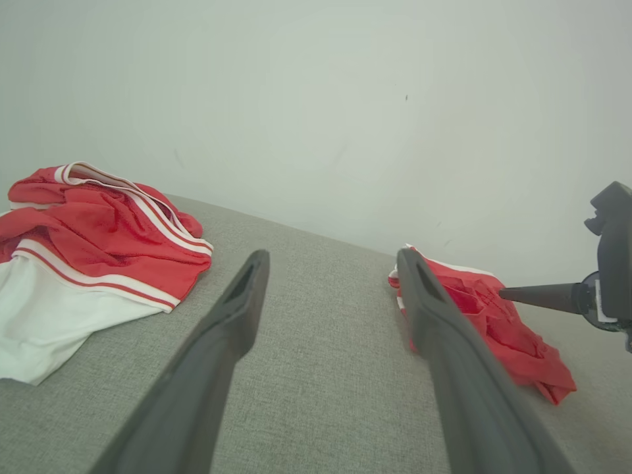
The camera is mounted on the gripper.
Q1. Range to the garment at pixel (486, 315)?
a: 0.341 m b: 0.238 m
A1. a

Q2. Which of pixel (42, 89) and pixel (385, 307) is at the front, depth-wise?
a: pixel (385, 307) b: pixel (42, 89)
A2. a

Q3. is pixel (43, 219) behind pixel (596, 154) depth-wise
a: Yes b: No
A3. b

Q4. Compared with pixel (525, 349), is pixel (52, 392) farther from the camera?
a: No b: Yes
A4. a

